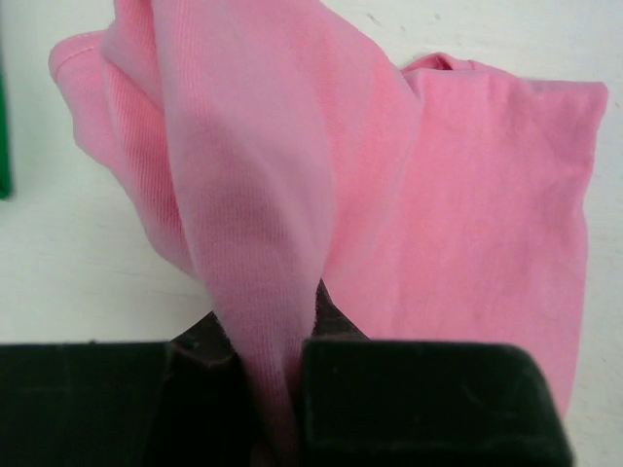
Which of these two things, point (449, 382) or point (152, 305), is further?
point (152, 305)

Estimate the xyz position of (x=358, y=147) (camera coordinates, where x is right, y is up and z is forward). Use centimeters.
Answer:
(2.5, 4.2, 17.7)

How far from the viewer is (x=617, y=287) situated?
0.21 m

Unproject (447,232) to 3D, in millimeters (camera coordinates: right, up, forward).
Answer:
(76, 3, 204)

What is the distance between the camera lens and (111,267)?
224mm

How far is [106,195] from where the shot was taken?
0.732 feet

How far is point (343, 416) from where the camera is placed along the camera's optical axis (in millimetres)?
31

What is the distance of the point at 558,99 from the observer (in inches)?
7.86

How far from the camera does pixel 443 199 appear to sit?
203 millimetres

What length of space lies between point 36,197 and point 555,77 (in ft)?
1.01

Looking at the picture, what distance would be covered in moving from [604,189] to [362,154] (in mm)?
144

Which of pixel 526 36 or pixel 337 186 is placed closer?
pixel 337 186

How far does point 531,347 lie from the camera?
0.20 meters

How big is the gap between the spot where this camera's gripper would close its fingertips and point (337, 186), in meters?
0.05

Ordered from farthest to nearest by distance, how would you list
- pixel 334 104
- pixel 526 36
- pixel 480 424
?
1. pixel 526 36
2. pixel 334 104
3. pixel 480 424

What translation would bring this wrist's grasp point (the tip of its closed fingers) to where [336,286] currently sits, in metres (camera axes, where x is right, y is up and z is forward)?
(0.020, -0.006, 0.026)

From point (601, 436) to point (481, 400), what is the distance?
0.26 meters

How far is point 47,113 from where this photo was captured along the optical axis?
0.733 ft

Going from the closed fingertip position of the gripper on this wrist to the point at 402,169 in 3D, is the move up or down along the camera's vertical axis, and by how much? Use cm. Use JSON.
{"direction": "up", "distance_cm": 5.1}

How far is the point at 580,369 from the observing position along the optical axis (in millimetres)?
214

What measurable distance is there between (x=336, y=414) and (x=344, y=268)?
0.15 m

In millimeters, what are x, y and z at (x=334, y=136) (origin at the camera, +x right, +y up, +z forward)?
(13, 43, 165)

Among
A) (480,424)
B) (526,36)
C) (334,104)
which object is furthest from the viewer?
(526,36)

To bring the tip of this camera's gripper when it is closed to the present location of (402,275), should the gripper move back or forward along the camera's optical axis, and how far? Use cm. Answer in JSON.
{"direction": "forward", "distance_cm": 5.0}

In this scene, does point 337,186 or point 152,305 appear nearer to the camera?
point 337,186

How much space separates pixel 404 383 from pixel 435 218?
183 mm

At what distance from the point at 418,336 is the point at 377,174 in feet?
0.29
